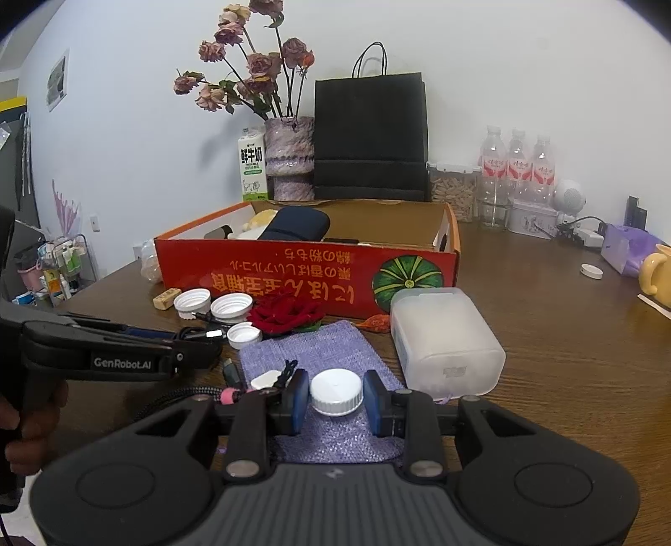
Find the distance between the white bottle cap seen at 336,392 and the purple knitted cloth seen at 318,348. It comes to 10.3 cm.
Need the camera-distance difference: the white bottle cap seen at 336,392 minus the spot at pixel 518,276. Around -22.7 cm, I think.
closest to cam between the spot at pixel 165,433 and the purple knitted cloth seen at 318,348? Should be the spot at pixel 165,433.
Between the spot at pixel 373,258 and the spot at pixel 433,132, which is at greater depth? The spot at pixel 433,132.
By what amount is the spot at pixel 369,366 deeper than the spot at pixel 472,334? About 3.2 cm.
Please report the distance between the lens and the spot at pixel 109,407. Around 18.5 cm.
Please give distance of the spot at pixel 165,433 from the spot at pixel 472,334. I get 18.0 cm.
